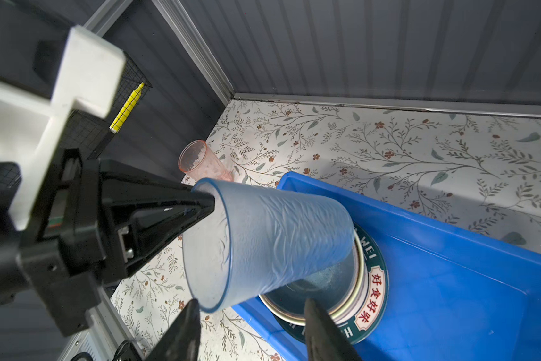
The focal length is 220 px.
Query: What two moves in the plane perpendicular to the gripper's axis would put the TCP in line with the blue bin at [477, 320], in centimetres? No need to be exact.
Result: right: 30 centimetres, down: 19 centimetres
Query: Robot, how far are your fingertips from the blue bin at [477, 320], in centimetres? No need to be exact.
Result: 37 centimetres
